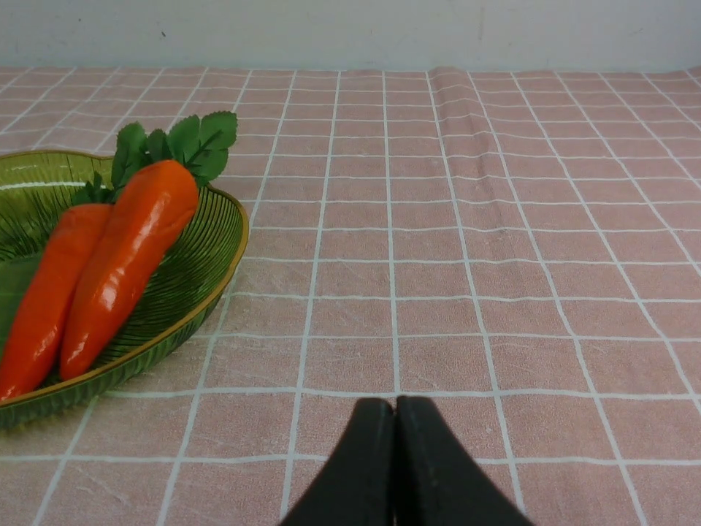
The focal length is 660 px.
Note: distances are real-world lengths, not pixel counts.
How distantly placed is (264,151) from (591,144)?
0.836 ft

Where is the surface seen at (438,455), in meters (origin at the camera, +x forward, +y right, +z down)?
(0.091, 0.012, 0.027)

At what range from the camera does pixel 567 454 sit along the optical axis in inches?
10.58

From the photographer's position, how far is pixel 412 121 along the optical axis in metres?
0.552

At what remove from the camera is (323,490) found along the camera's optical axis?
8.4cm

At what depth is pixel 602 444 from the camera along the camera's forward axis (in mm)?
272

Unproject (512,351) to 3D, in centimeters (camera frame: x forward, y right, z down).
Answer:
(31.9, 7.9, 4.3)

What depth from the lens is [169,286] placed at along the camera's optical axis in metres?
0.362

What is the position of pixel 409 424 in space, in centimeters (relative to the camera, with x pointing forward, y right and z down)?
(10.1, 0.9, 2.5)

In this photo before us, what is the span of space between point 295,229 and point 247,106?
0.212 m

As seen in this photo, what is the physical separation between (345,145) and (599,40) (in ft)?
1.015

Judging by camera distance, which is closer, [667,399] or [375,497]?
[375,497]

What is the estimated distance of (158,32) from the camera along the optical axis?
66.1 centimetres

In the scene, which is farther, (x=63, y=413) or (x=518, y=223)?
(x=518, y=223)

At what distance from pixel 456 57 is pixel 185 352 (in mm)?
461

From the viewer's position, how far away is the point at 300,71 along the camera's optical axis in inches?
25.86

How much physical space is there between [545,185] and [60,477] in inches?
13.57

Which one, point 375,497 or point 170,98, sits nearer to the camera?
point 375,497

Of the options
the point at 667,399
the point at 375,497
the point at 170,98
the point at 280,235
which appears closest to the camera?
the point at 375,497

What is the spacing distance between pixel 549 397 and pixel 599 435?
2.7cm

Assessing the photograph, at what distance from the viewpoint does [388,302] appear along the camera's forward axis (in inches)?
13.75

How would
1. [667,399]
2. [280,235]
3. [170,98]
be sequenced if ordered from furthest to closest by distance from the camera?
[170,98]
[280,235]
[667,399]

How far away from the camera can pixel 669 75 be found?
0.632 metres
